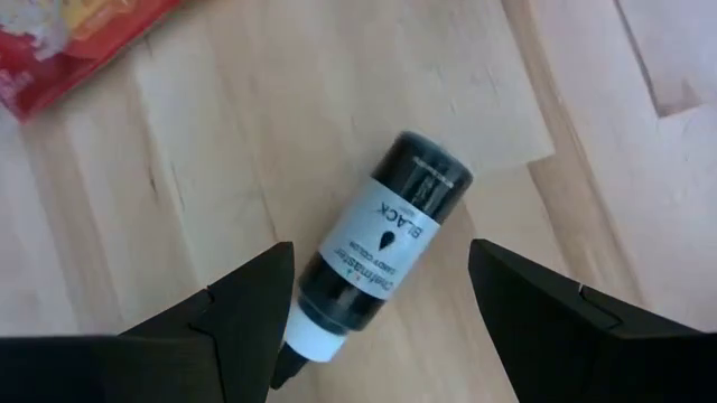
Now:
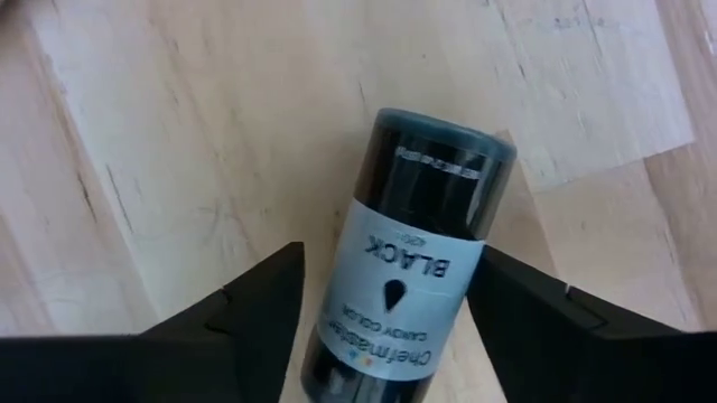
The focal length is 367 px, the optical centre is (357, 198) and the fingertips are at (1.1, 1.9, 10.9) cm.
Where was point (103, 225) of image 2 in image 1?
[163, 205]
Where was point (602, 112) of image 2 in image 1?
[500, 134]
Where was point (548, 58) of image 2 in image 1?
[468, 101]
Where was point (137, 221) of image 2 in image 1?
[189, 202]
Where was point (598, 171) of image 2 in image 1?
[500, 170]
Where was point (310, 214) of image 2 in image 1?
[314, 197]
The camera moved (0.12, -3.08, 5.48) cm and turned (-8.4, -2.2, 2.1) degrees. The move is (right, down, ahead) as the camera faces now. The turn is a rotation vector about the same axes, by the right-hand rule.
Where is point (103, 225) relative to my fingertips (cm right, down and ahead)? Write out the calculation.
In image 1: (163, 205)
Lens distortion: small
Corrected for the turn = (163, 205) rotated by (8.4, 2.2, -2.1) degrees = (179, 158)
Disparity in x = 179 - 103 = 76 px
Pixels from centre = 179 - 357 = -178 px
Depth = (focal length · move right - pixels from centre · move ahead) / disparity = (367 · 0.12 - (-178) · 5.48) / 76 = (44.04 - (-975.44)) / 76 = 1019.48 / 76 = 13.4 cm
Right of the camera = (x - centre x) · depth / focal length = (103 - 357) · 13.4 / 367 = -9.3 cm
Down from the camera = (y - centre y) · depth / focal length = (225 - 198) · 13.4 / 367 = 1.0 cm
Offset = (right, down, depth) - fingertips = (-9.3, 1.0, 13.4) - (1.1, 1.9, 10.9) = (-10.4, -0.9, 2.5) cm
Between the fingers? no
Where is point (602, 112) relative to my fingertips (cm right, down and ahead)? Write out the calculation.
In image 1: (500, 134)
Lens distortion: small
Corrected for the turn = (500, 134) rotated by (8.4, 2.2, -2.1) degrees = (519, 69)
Disparity in x = 519 - 602 = -83 px
Pixels from centre = 519 - 357 = 162 px
Depth = (focal length · move right - pixels from centre · move ahead) / disparity = (367 · 0.12 - 162 · 5.48) / (-83) = (44.04 - 887.76) / (-83) = -843.72 / (-83) = 10.2 cm
Right of the camera = (x - centre x) · depth / focal length = (602 - 357) · 10.2 / 367 = 6.8 cm
Down from the camera = (y - centre y) · depth / focal length = (112 - 198) · 10.2 / 367 = -2.4 cm
Offset = (right, down, depth) - fingertips = (6.8, -2.4, 10.2) - (1.1, 1.9, 10.9) = (5.7, -4.3, -0.7) cm
Between the fingers? no
